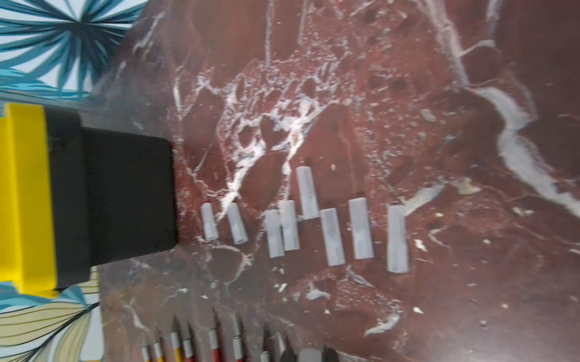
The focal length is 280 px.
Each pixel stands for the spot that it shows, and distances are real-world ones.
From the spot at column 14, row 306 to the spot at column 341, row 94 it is 79.7 cm.
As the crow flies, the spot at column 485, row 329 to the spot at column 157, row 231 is 35.9 cm.
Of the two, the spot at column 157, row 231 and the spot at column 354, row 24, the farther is the spot at column 157, row 231.
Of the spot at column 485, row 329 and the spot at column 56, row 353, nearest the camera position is the spot at column 485, row 329.
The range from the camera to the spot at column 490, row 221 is 15.0 cm.
